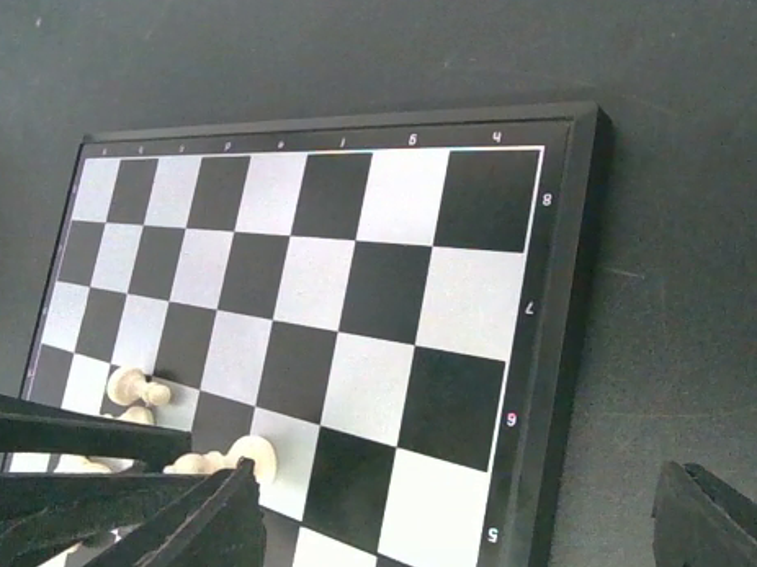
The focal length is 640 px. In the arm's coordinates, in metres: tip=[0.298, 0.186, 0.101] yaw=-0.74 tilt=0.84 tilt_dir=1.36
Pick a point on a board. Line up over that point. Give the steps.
Board: at (353, 291)
Spot straight below the gripper: (628, 472)
Offset right in the image: about -0.083 m
Offset up in the image: about 0.058 m
Image right, in the arm's axes = (cos(yaw), sin(yaw)) = (cos(-0.74), sin(-0.74)) = (0.738, -0.674)
Image up, in the arm's axes = (-sin(yaw), cos(yaw)) = (0.674, 0.738)
Move = offset right * image right + offset up * image up = -0.083 * (0.738, -0.674) + 0.058 * (0.674, 0.738) = (-0.022, 0.099) m
Target = tip + move = (0.298, 0.186) + (-0.022, 0.099) = (0.276, 0.285) m
Distance to move = sqrt((-0.022)^2 + 0.099^2) = 0.101 m
Lined up to begin with (within 0.02 m)? 0.101 >= 0.02, so no
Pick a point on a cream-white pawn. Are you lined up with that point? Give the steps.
Cream-white pawn: at (128, 383)
Spot straight below the gripper: (628, 472)
Offset right in the image: about -0.187 m
Offset up in the image: about 0.031 m
Image right, in the arm's axes = (cos(yaw), sin(yaw)) = (cos(-0.74), sin(-0.74)) = (0.738, -0.674)
Image up, in the arm's axes = (-sin(yaw), cos(yaw)) = (0.674, 0.738)
Move = offset right * image right + offset up * image up = -0.187 * (0.738, -0.674) + 0.031 * (0.674, 0.738) = (-0.117, 0.149) m
Target = tip + move = (0.298, 0.186) + (-0.117, 0.149) = (0.181, 0.335) m
Distance to move = sqrt((-0.117)^2 + 0.149^2) = 0.189 m
Lined up (within 0.02 m)? 0.189 >= 0.02, so no
